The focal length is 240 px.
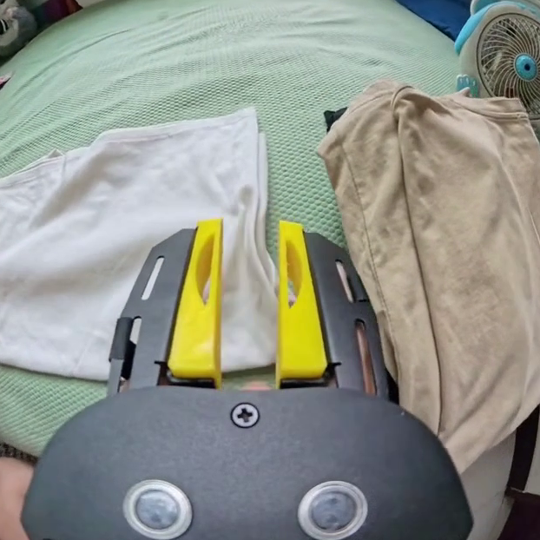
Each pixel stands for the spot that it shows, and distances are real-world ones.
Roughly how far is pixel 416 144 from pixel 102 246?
336 mm

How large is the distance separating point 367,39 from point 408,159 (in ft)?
1.747

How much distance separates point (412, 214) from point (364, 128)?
0.086 m

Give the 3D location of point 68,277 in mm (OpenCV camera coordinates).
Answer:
(-244, 19, 234)

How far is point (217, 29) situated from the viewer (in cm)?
39.0

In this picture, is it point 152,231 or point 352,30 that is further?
point 352,30

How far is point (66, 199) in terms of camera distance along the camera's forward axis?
0.828ft

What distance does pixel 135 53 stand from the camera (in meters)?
0.353

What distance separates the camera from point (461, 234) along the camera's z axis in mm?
155

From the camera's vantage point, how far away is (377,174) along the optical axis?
0.592 ft

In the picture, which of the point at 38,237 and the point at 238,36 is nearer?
the point at 38,237

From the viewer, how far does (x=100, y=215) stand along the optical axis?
251mm

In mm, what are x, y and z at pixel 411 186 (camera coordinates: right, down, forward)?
(112, -61, 164)

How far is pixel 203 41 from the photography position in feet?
1.212

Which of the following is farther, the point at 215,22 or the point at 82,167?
the point at 215,22

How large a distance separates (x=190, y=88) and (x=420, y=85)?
17.56 inches

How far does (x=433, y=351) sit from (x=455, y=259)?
69 millimetres

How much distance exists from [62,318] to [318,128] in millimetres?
408

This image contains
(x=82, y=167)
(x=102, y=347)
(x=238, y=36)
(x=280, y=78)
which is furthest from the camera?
(x=238, y=36)

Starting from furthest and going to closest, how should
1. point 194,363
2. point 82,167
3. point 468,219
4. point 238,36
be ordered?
point 238,36, point 82,167, point 468,219, point 194,363

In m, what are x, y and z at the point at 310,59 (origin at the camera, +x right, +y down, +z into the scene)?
(0.082, -0.382, 0.336)

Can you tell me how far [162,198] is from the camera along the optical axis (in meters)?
0.259

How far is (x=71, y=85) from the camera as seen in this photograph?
31.6 centimetres
